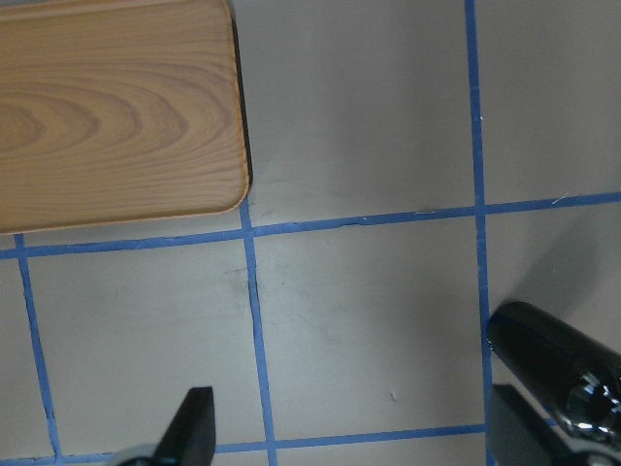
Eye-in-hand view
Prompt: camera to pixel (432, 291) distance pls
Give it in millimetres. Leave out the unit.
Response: 473

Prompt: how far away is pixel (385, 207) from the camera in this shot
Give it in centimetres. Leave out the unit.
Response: 46.2

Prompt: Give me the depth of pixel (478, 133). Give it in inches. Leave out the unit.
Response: 17.8

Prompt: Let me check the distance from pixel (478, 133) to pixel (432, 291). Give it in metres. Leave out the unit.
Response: 0.169

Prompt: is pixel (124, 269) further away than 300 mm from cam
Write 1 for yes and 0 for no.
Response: 1

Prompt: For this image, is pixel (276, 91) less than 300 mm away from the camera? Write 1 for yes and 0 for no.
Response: 0

